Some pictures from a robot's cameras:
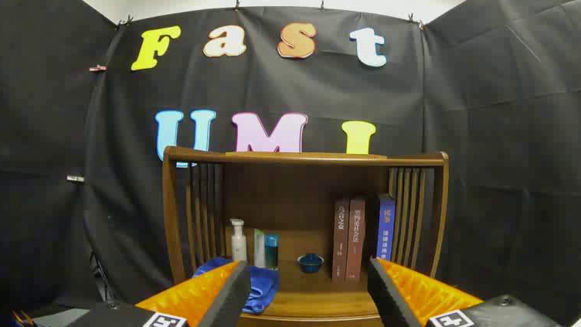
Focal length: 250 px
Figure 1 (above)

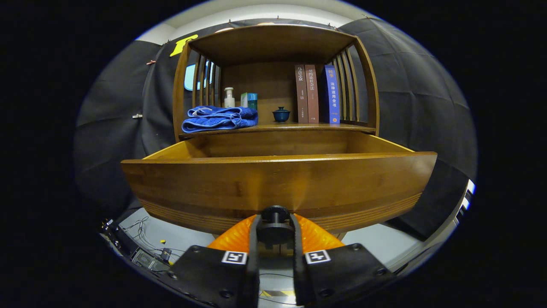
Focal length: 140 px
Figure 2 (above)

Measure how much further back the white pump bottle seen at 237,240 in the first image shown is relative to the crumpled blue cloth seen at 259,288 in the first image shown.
0.188 m
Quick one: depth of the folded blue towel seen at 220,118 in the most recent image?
0.300 m
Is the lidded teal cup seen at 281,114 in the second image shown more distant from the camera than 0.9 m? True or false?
false
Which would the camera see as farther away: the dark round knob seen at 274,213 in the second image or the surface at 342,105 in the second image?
the surface at 342,105 in the second image
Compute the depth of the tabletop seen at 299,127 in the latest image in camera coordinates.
0.305 m
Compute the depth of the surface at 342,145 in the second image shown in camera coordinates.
0.399 m
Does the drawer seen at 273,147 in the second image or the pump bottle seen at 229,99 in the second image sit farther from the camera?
the pump bottle
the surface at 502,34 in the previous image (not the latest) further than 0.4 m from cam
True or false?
true
